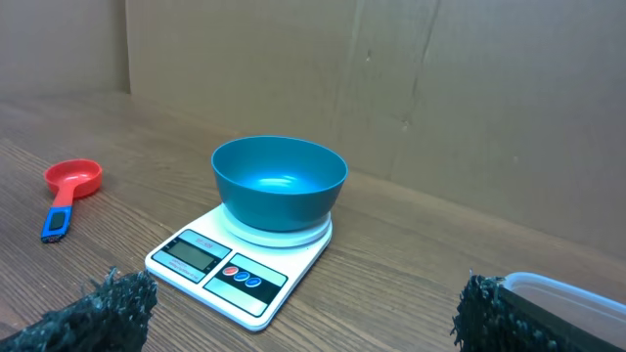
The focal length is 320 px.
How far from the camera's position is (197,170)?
0.564 m

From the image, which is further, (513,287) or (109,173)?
(109,173)

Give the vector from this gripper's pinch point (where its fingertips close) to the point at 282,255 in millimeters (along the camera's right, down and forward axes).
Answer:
(-31, 56, 260)

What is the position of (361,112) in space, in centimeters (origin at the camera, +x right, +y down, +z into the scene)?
(10.1, -12.3, 63.1)

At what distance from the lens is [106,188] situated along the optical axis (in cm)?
47.0

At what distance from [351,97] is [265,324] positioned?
46.5 centimetres

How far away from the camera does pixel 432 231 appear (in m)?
0.489

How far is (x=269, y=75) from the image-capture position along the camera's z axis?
0.704 m

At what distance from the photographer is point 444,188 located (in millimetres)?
597

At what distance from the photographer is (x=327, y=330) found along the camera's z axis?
0.303 metres

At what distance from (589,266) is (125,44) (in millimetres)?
1174

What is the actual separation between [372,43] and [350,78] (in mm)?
75

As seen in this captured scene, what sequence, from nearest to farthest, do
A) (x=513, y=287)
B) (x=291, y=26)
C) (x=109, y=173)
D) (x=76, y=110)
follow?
(x=513, y=287) < (x=109, y=173) < (x=291, y=26) < (x=76, y=110)

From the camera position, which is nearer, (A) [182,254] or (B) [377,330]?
(B) [377,330]

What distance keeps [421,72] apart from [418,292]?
1.239 feet

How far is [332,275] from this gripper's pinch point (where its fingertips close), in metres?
0.290

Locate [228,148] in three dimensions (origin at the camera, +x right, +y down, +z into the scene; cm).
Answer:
(-10.9, -3.5, 42.0)

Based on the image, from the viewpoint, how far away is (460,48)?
1.704ft

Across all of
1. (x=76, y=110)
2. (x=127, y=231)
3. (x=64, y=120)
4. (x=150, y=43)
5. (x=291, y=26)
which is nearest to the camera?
(x=127, y=231)

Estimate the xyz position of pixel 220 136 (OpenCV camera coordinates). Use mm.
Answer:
(-208, -88, 735)

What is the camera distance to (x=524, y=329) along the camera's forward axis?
0.069 m

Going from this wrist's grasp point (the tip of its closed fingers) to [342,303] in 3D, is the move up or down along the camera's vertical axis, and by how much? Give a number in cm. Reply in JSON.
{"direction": "down", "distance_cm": 10.2}

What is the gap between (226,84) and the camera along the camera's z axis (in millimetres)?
768

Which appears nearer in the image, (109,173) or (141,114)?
(109,173)

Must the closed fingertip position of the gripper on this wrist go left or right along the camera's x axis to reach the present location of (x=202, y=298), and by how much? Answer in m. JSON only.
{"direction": "left", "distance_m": 0.102}

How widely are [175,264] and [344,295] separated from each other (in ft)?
0.599

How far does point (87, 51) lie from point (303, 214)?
2.846 ft
